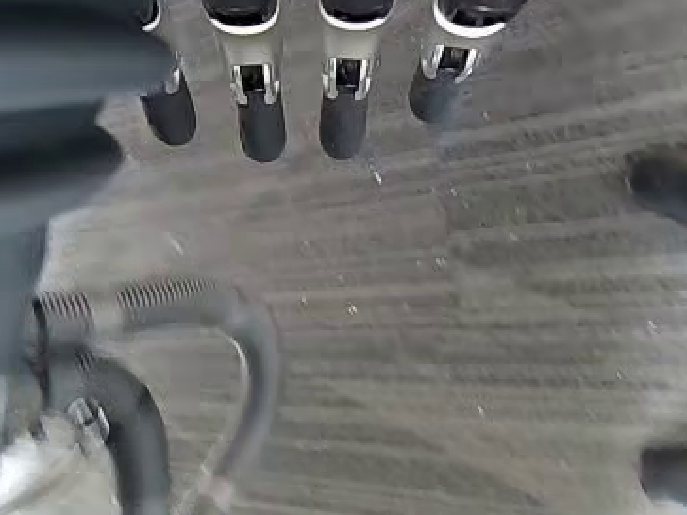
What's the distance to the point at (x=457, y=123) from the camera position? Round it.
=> 63 cm.
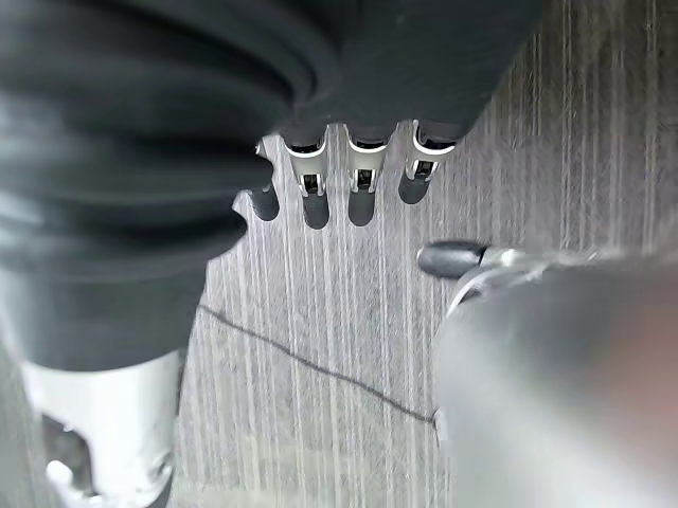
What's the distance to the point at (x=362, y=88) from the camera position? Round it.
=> 8 cm.
